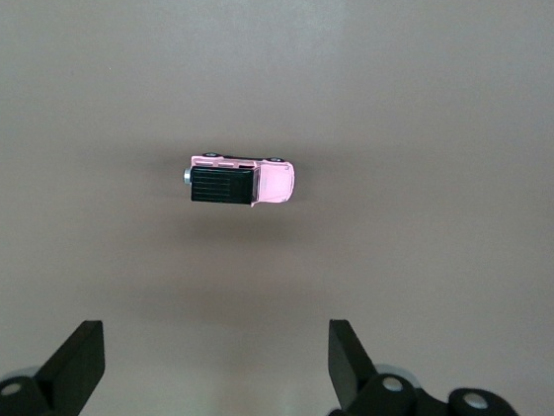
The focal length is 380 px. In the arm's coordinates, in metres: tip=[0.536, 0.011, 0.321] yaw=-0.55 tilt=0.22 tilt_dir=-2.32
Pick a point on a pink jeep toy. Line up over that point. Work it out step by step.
Pink jeep toy: pixel (225, 179)
Spot straight below the gripper: (241, 170)
Error right in the image ≈ -0.017 m
Error up in the image ≈ -0.009 m
Image right, in the arm's axes = (cos(yaw), sin(yaw)) = (cos(-0.55), sin(-0.55)) = (0.853, -0.523)
Image up, in the arm's axes = (-sin(yaw), cos(yaw)) = (0.523, 0.853)
Move = error right · image right + error up · image up = -0.017 · (0.853, -0.523) + (-0.009) · (0.523, 0.853) = (-0.019, 0.001) m
Goal = tip + move = (0.536, 0.011) + (-0.019, 0.001) = (0.517, 0.012) m
Length of the move = √((-0.019)² + 0.001²) = 0.019 m
Lined up to begin with (within 0.02 m)? 0.019 < 0.02, so yes
